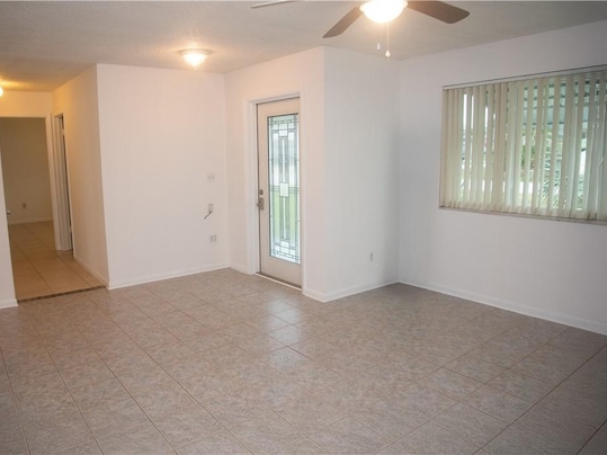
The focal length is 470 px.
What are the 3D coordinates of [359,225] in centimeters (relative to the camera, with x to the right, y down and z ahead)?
(60, -2, 502)

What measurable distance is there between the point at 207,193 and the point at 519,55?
3.73 metres

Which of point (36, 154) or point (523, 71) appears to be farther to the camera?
point (36, 154)

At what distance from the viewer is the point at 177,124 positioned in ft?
18.2

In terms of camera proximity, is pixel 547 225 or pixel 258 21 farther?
pixel 547 225

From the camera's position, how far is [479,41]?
4.33 m

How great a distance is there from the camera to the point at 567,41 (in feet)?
12.9

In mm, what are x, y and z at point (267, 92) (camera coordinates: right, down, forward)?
(-401, -1485, 5143)

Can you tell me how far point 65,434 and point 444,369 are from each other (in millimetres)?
2462

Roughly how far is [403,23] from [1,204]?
4.11 meters

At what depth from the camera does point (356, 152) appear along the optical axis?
4.87 metres

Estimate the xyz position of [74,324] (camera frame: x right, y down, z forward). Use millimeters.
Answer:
(-2096, 893, 4191)

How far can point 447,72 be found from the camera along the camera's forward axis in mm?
4773

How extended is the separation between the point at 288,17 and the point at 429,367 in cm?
272

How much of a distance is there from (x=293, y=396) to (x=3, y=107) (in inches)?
246

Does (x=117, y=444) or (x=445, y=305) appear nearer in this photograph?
(x=117, y=444)

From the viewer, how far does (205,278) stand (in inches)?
224

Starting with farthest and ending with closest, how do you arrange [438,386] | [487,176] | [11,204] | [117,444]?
[11,204], [487,176], [438,386], [117,444]

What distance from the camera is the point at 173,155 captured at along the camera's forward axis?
18.2ft

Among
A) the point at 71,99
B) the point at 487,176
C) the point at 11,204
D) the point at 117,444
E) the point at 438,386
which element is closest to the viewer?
the point at 117,444

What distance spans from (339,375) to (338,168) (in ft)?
7.15

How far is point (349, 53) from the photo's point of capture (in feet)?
15.2

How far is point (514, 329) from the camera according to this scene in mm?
4098
